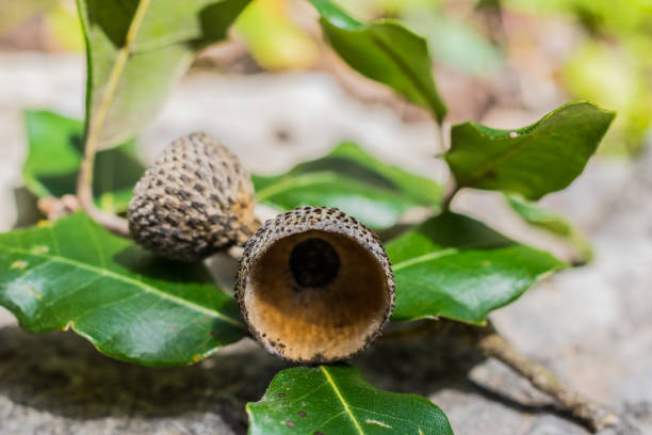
Operator: What's the depth of the green oak leaf at column 351, row 187 in this frame (centimeters)? Reply in plain English.
Robot: 10.9 cm, roughly.
Operator: Estimate the real-world distance between the acorn at column 314, row 286 and the spot at pixel column 629, row 246. [centimeters] Reply in plain English.
Robot: Looks like 6.4 cm.
Operator: How far does the camera sit from the twig at column 549, row 384 (centimeters)? Reply in plain English.
Robot: It's 9.4 cm away.
